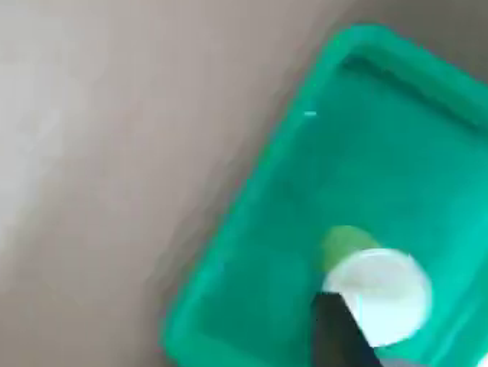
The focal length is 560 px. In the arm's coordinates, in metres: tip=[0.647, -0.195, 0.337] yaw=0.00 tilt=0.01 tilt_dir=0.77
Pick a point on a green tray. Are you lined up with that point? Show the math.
Green tray: at (394, 145)
Going straight down, the gripper lands at: (175, 131)
Error right in the image ≈ 0.181 m
Error up in the image ≈ -0.010 m
Image right, in the arm's axes = (cos(yaw), sin(yaw)) = (cos(0.00), sin(0.00)) = (1.000, 0.000)
Image up, in the arm's axes = (-sin(yaw), cos(yaw)) = (0.000, 1.000)
Move = error right × image right + error up × image up = 0.181 × (1.000, 0.000) + (-0.010) × (0.000, 1.000) = (0.181, -0.010) m
Goal = tip + move = (0.647, -0.195) + (0.181, -0.010) = (0.828, -0.205) m
Distance to move = √(0.181² + (-0.010)²) = 0.181 m
Lined up (within 0.02 m)? 0.181 ≥ 0.02, so no
